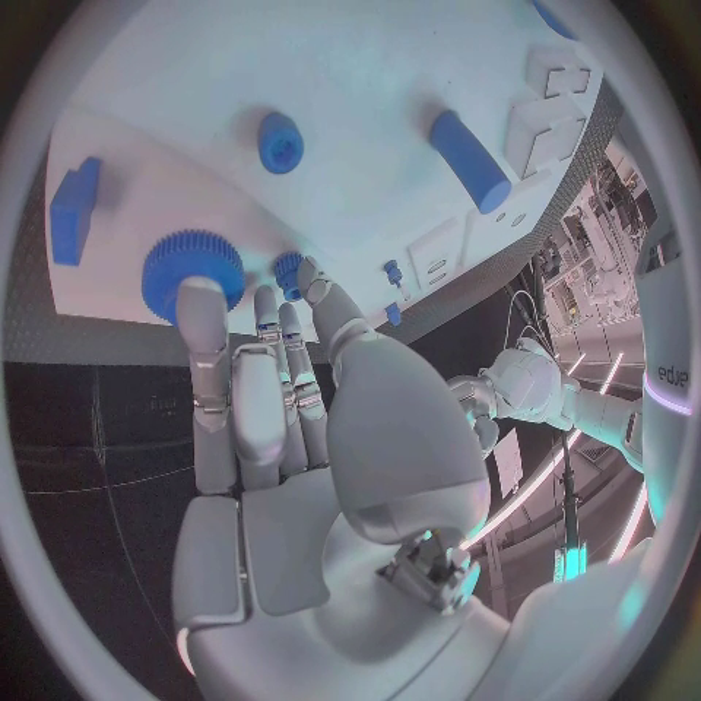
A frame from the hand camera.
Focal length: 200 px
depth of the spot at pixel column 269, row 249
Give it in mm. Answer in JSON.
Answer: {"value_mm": 110}
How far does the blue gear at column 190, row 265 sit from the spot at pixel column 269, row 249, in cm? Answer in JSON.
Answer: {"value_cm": 4.8}
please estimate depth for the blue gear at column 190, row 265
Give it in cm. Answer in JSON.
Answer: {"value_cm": 7.5}
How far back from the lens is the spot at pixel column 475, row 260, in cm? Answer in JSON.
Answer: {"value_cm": 23.5}
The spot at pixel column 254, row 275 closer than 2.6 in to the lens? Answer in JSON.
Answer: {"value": false}
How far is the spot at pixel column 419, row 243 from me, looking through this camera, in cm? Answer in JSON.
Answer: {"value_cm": 16.1}
